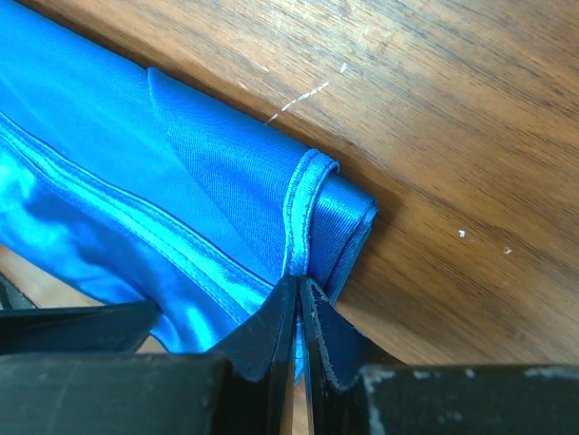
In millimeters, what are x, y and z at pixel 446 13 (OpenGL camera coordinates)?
(33, 42, -86)

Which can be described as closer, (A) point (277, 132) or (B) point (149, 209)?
(A) point (277, 132)

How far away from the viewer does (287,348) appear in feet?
0.28

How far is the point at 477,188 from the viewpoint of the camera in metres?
0.10

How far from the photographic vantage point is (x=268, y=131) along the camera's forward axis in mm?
124

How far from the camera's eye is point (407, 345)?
5.51 inches

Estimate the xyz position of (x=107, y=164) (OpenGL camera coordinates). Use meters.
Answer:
(-0.078, 0.023, -0.181)

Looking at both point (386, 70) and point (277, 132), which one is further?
point (277, 132)

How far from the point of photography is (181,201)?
163mm

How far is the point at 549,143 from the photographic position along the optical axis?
8.6cm

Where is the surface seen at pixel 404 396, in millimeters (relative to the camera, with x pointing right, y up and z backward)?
(9, -14, -31)

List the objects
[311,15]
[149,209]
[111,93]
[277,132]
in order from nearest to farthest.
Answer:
[311,15] → [277,132] → [111,93] → [149,209]

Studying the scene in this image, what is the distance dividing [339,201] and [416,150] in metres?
0.02

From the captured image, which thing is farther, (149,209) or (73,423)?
(149,209)

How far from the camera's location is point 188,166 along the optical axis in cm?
13.9

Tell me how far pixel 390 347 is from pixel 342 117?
3.29 inches

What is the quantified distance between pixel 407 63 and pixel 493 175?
0.03 metres

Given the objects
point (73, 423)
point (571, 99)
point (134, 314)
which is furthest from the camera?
point (134, 314)

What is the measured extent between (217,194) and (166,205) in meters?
0.04

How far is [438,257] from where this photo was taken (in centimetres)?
11.6

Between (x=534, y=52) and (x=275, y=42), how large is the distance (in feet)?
0.20

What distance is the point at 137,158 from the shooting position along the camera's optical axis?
0.17m

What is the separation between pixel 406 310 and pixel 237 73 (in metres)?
0.09
